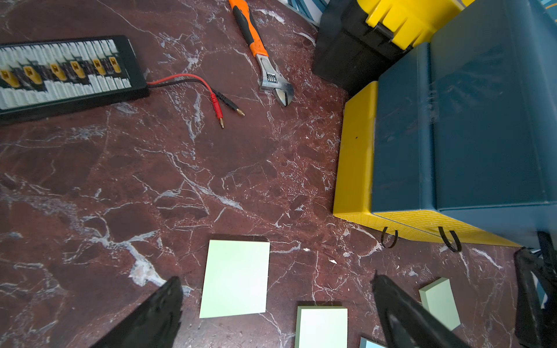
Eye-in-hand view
Camera-to-surface at 163,52 range? In centimetres, please. Number only. 26.4
Camera-to-surface at 370,63 range? In centimetres, please. Number only. 31.4
Camera-to-surface at 130,110 range? In centimetres, please. Number only. 23.5
Camera-to-surface at 350,20 range? In centimetres, please. Number only. 25.1
Camera-to-surface at 447,138 range? In centimetres, please. Number only. 18.5
Camera-to-surface at 337,123 range? In centimetres, please. Number only. 36.4
